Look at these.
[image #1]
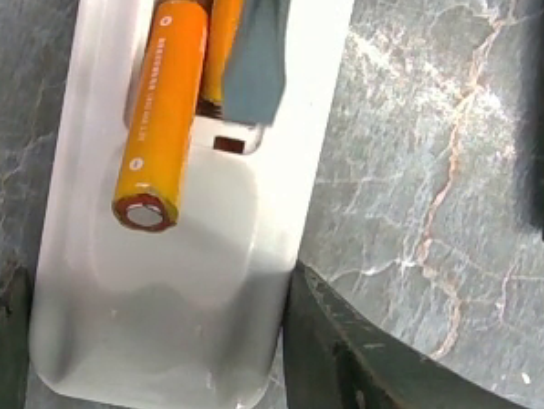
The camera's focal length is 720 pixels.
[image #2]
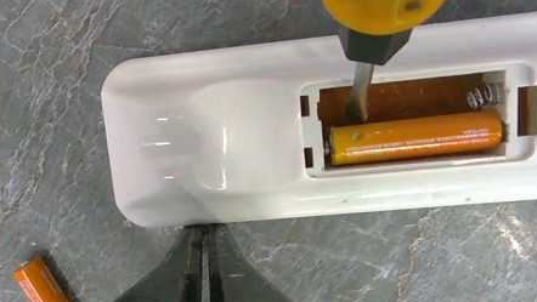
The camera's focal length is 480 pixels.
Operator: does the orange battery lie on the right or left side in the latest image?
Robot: Right.
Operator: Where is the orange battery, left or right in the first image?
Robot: Left.
